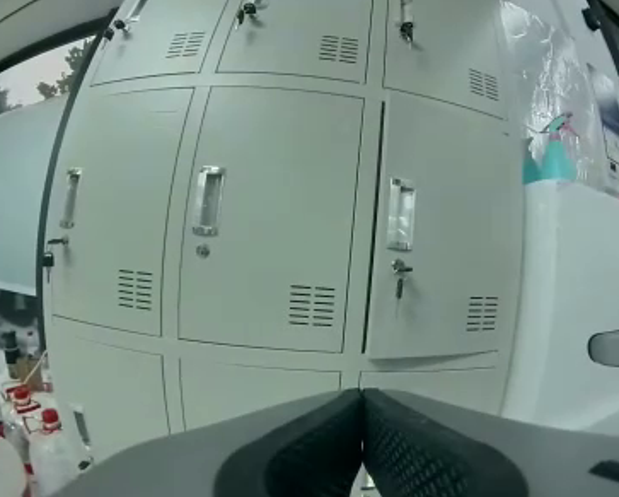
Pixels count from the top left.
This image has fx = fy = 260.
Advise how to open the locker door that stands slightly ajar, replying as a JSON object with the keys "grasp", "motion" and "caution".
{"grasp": "hook or pinch the vertical handle on the left side of the door", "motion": "pull gently outward and let the door swing on its right side", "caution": "avoid knocking the key in the lock below the handle"}
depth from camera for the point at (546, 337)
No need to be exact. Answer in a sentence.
From the lens, the point at (546, 337) is about 0.33 m away.
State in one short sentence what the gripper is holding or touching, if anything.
The gripper's fingers are closed together and don't appear to be holding anything.
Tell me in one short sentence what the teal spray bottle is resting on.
The teal spray bottle is on top of the white surface to the right of the lockers.
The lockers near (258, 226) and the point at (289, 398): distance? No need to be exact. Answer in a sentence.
The point at (289, 398) lies at a distance from the lockers near (258, 226) of about 0.28 m.
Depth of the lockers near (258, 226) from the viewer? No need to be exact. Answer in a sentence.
The camera is separated from the lockers near (258, 226) by 0.40 m.
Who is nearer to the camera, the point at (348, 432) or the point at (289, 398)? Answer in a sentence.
Comparing the point at (348, 432) and the point at (289, 398), the smaller distance from the camera belongs to the point at (348, 432).
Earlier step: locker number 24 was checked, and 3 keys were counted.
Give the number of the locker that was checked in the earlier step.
Locker 24
